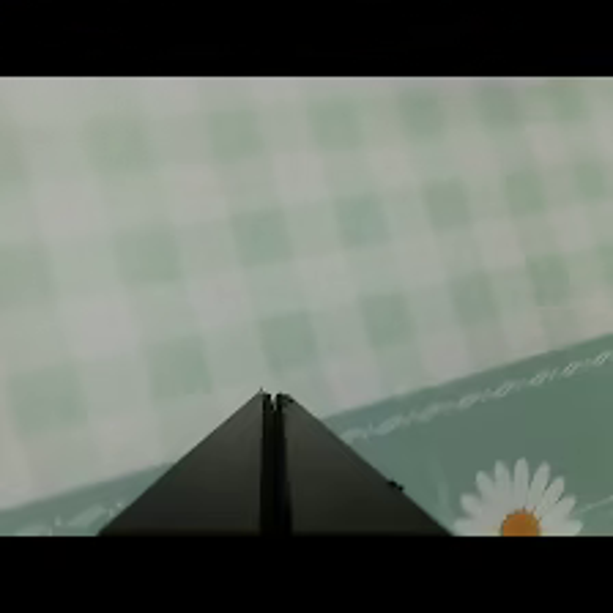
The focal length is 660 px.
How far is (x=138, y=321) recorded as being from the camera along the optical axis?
1.307ft

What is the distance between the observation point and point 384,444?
1.468ft

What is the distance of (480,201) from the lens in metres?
0.508

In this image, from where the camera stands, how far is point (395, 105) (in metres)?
0.495

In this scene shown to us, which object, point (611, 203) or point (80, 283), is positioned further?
point (611, 203)

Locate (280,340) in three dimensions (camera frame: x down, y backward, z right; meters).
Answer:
(0.015, -0.430, -0.003)

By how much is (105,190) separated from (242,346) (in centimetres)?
12.8

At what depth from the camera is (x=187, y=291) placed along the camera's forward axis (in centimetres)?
41.2

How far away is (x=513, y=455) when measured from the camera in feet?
1.591

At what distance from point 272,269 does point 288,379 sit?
73 mm

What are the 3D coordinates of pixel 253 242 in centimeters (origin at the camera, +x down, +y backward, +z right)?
(-4.9, -43.4, -2.1)

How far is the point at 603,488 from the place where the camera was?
51.2 cm

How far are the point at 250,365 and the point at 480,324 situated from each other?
18.3cm

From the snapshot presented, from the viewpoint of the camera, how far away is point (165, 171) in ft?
1.376

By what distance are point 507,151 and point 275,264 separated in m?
0.227

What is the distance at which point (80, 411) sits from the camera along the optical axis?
37.9 centimetres

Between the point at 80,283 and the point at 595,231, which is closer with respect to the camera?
the point at 80,283

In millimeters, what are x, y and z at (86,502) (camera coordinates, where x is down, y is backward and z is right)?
(106, -375, -114)

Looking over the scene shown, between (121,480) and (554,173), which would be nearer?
(121,480)

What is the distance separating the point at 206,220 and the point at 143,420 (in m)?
0.133

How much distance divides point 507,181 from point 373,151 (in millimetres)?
120
